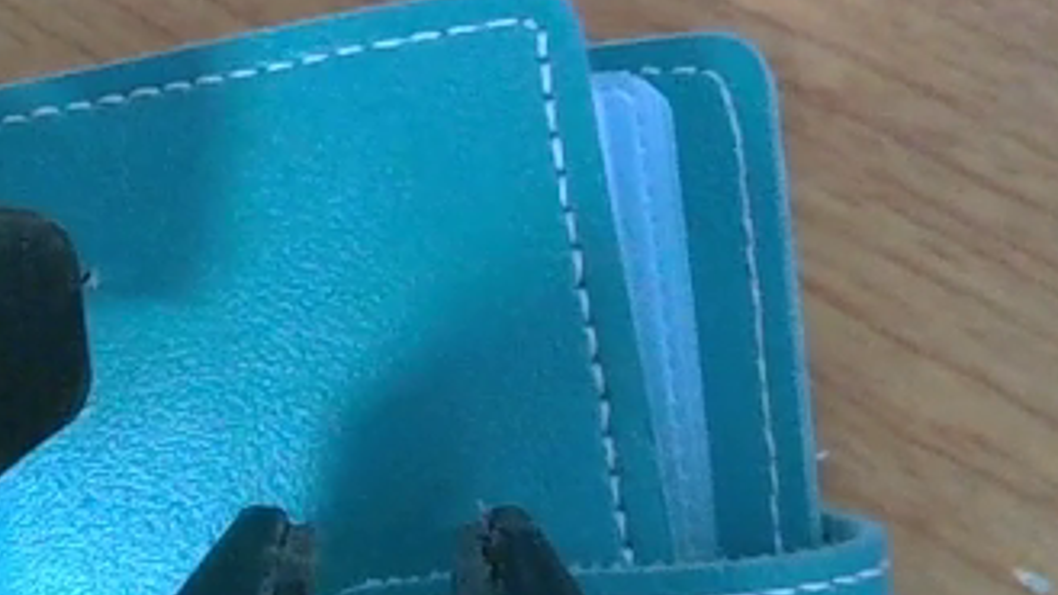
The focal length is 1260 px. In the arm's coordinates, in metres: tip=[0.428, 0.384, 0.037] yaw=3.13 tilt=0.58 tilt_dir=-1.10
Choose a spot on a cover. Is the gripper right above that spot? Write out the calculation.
Cover: pixel (319, 265)
Going straight down, the gripper lands at: (398, 557)
Gap right in the image ≈ -0.006 m
Gap up in the image ≈ 0.022 m
Image right, in the arm's axes = (cos(yaw), sin(yaw)) = (cos(3.13), sin(3.13)) = (-1.000, 0.012)
Image up, in the arm's axes = (-sin(yaw), cos(yaw)) = (-0.012, -1.000)
Move = gap right * image right + gap up * image up = -0.006 * (-1.000, 0.012) + 0.022 * (-0.012, -1.000) = (0.006, -0.022) m
Target = tip + move = (0.428, 0.384) + (0.006, -0.022) = (0.434, 0.362) m
Distance to move = sqrt(0.006^2 + (-0.022)^2) = 0.023 m
Lined up (within 0.02 m)? 0.023 >= 0.02, so no
